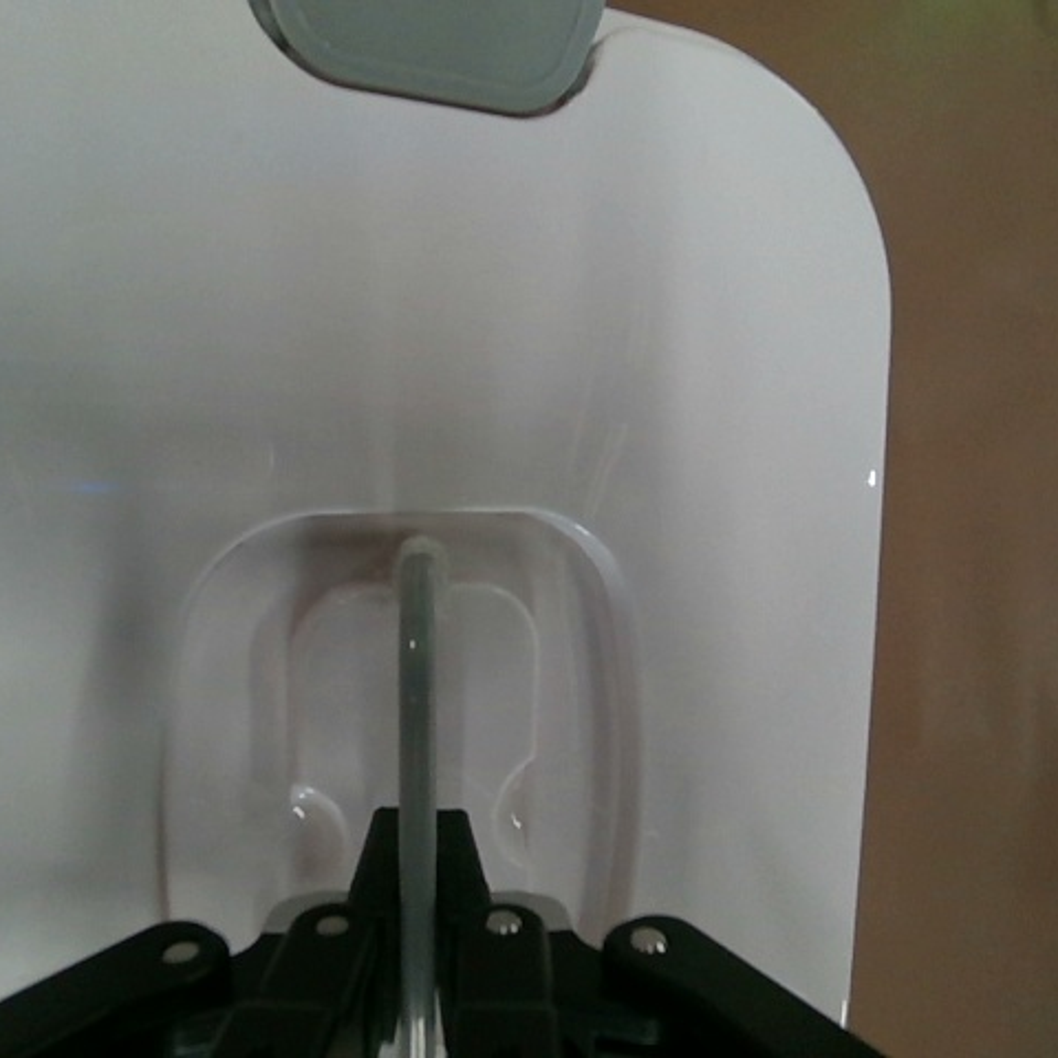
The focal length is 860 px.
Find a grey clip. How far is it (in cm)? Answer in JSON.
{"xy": [424, 42], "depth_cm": 17.7}
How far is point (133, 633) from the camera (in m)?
0.173
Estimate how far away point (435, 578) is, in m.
0.174
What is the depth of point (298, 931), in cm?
11.6
